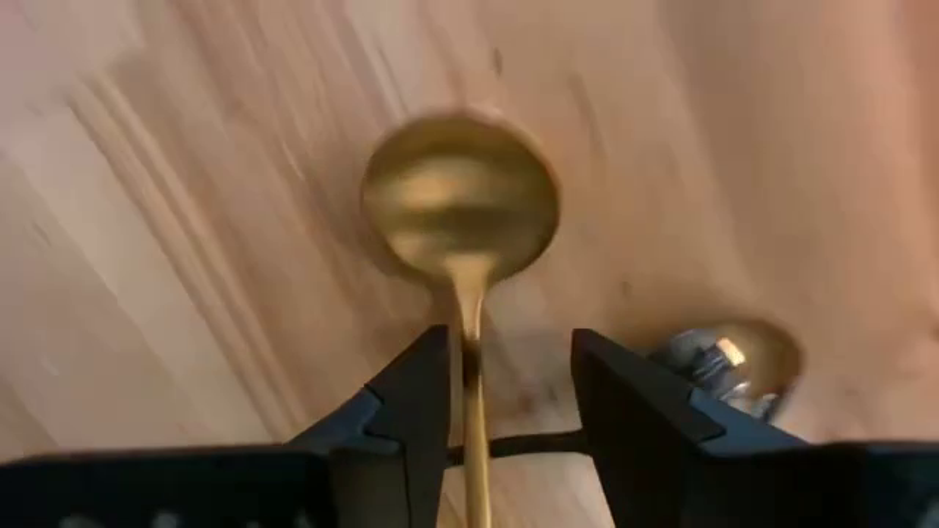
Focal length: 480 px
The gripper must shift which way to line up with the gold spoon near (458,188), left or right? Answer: Left.
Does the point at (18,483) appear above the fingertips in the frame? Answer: No.
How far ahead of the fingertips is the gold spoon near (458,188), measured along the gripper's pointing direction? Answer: ~0.2 inches.
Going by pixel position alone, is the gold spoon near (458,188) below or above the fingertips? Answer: Above.
